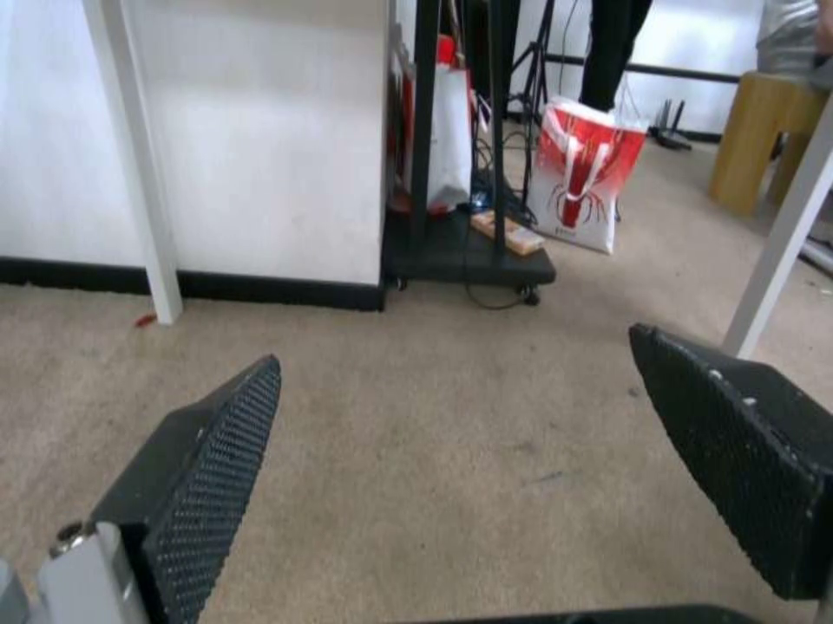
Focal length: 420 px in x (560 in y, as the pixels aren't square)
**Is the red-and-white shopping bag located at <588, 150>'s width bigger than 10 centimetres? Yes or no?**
Yes.

